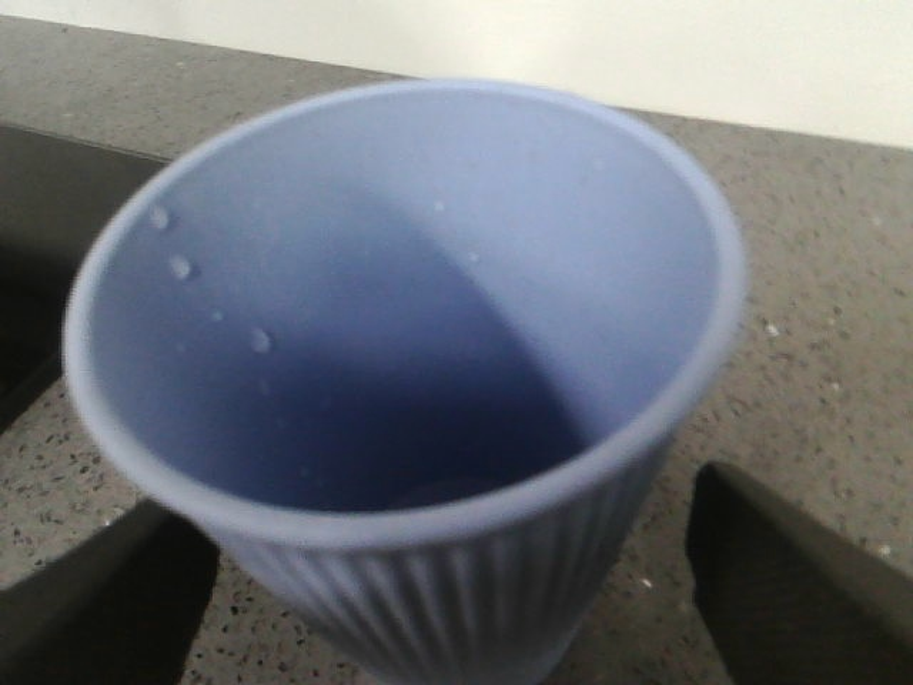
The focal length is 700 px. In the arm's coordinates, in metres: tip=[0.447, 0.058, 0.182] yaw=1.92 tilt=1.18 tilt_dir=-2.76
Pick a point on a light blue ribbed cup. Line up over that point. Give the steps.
Light blue ribbed cup: pixel (397, 336)
Spot straight below the gripper: (489, 664)
Offset right in the image ≈ -0.013 m
Offset up in the image ≈ 0.039 m
Image right, in the arm's axes = (cos(yaw), sin(yaw)) = (cos(1.92), sin(1.92)) = (-0.342, 0.940)
Image up, in the arm's axes = (-sin(yaw), cos(yaw)) = (-0.940, -0.342)
Move = offset right * image right + offset up * image up = -0.013 * (-0.342, 0.940) + 0.039 * (-0.940, -0.342) = (-0.032, -0.026) m
Target = tip + move = (0.447, 0.058) + (-0.032, -0.026) = (0.415, 0.032) m
Distance to move = sqrt((-0.032)^2 + (-0.026)^2) = 0.041 m
Lined up already (within 0.02 m)? 0.041 >= 0.02, so no
